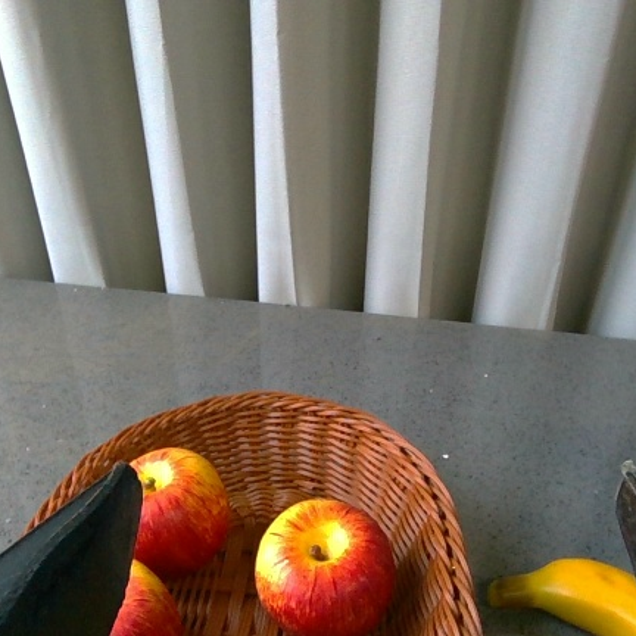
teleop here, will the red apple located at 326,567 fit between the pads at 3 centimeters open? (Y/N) N
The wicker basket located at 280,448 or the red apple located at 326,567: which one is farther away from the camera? the wicker basket
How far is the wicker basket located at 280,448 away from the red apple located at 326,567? around 14.5 centimeters
